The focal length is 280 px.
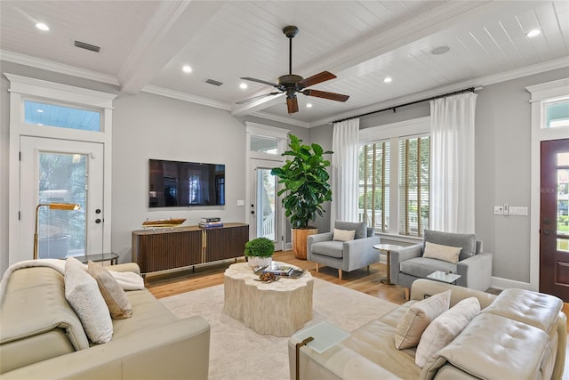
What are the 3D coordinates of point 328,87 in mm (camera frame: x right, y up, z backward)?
(691, 1604, -4422)

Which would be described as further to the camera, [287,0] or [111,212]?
[111,212]

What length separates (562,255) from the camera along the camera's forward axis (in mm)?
3514

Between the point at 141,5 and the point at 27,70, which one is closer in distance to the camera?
the point at 141,5

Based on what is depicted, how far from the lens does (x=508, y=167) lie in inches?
155

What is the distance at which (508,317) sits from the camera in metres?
1.37

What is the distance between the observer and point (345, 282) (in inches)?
166

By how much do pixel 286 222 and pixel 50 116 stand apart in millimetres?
4563

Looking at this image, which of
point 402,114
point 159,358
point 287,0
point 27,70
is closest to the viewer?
point 159,358

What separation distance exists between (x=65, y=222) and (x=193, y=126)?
239cm

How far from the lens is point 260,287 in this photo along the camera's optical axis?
264 centimetres

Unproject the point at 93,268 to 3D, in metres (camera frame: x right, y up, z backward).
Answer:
(-1.41, -0.58, -2.09)

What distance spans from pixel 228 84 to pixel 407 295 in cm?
396

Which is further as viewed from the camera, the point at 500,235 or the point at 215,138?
the point at 215,138

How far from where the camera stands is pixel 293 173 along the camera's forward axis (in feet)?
18.1

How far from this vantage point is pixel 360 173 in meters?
5.87

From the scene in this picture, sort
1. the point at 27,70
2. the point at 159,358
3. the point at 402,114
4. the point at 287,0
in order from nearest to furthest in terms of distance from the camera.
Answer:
the point at 159,358 → the point at 287,0 → the point at 27,70 → the point at 402,114

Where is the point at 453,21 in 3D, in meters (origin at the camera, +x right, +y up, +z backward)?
(1.51, 1.50, -2.51)

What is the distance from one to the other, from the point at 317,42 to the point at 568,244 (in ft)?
12.8

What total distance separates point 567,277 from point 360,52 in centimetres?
373

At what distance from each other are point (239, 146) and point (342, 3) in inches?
139

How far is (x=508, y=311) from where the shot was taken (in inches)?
55.4

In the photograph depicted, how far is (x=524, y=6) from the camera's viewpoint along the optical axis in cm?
224
